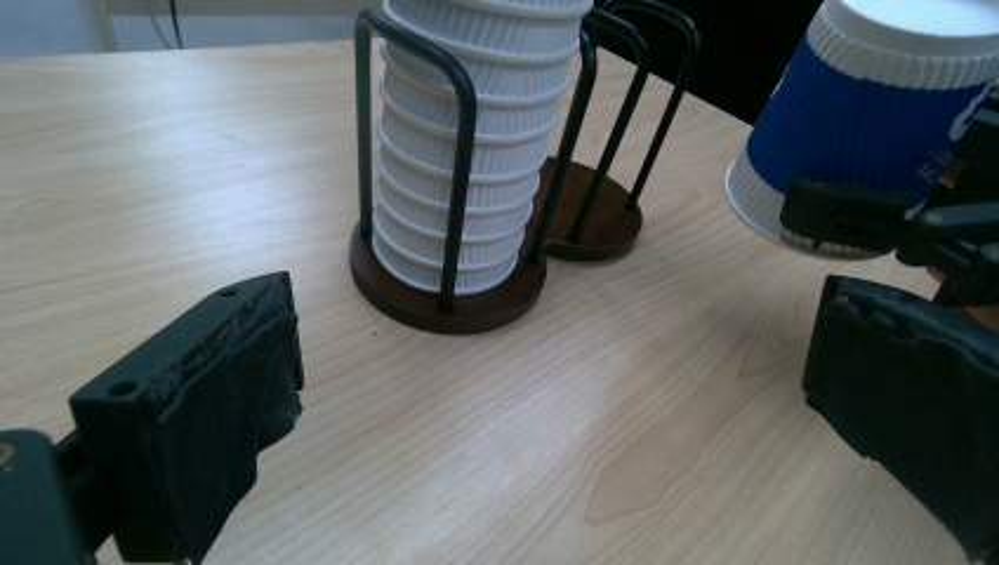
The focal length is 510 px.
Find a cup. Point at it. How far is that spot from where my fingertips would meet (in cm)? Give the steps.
Where the fingertips would meet: pixel (545, 292), depth ≈ 11.2 cm
Cup: pixel (863, 123), depth ≈ 18.2 cm
Forward = object depth - fingertip depth = 18.2 - 11.2 = 7.0 cm
Right of the fingertips ≈ 12.1 cm
Down from the fingertips ≈ -5.9 cm
Straight-line distance = sqrt(forward^2 + right^2 + down^2) = sqrt(7.0^2 + 12.1^2 + (-5.9)^2) = 15.2 cm
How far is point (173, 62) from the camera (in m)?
0.404
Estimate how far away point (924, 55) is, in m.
0.164
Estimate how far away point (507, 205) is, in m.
0.226
